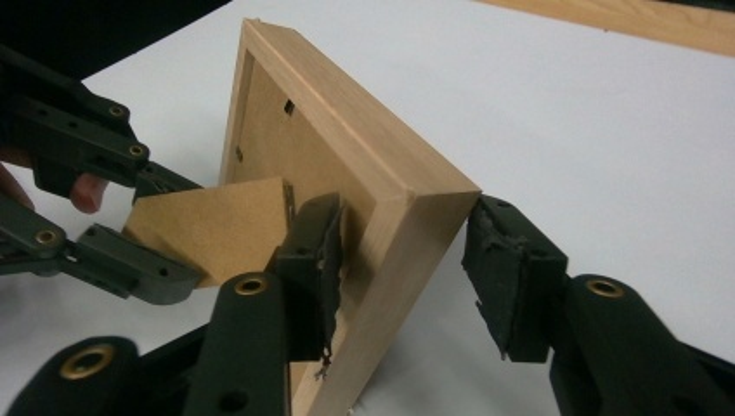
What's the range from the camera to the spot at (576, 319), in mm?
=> Approx. 62mm
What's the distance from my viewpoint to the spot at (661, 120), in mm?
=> Approx. 222mm
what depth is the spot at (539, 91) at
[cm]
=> Approx. 25.8cm
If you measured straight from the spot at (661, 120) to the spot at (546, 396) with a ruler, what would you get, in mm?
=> Approx. 181mm
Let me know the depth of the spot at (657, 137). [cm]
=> Approx. 21.5cm
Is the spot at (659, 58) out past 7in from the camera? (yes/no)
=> Yes
